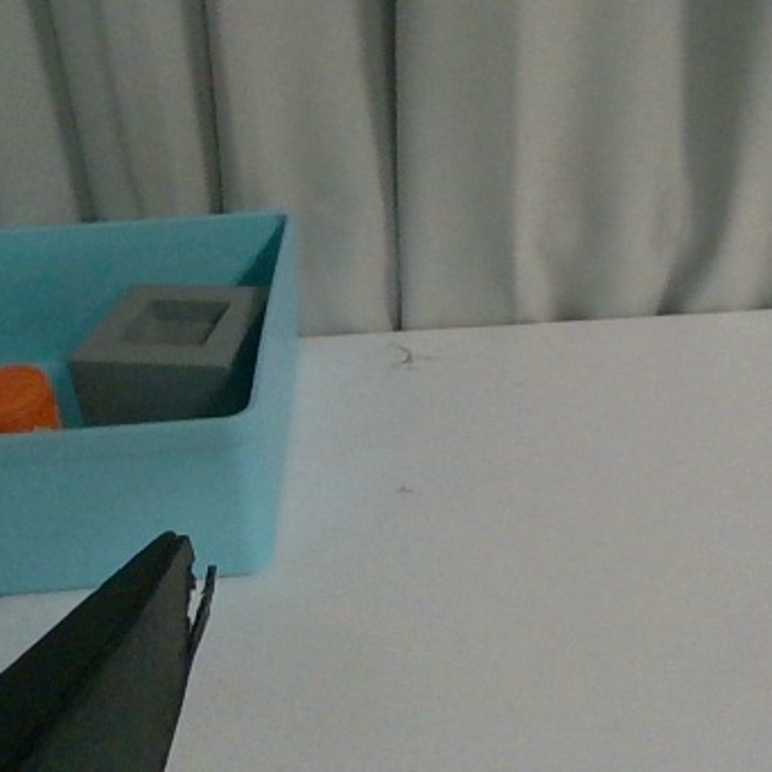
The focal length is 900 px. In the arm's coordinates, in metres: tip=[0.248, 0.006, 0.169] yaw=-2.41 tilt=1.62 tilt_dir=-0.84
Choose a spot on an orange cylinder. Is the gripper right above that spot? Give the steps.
Orange cylinder: at (3, 400)
Spot straight below the gripper: below the image
Error right in the image ≈ -0.238 m
Error up in the image ≈ 0.309 m
Image right, in the arm's axes = (cos(yaw), sin(yaw)) = (cos(-2.41), sin(-2.41)) = (-0.744, -0.668)
Image up, in the arm's axes = (-sin(yaw), cos(yaw)) = (0.668, -0.744)
Move = error right × image right + error up × image up = -0.238 × (-0.744, -0.668) + 0.309 × (0.668, -0.744) = (0.383, -0.071) m
Target = tip + move = (0.248, 0.006) + (0.383, -0.071) = (0.631, -0.065) m
Length of the move = √(0.383² + (-0.071)²) = 0.390 m
Lined up (within 0.02 m)? 0.390 ≥ 0.02, so no
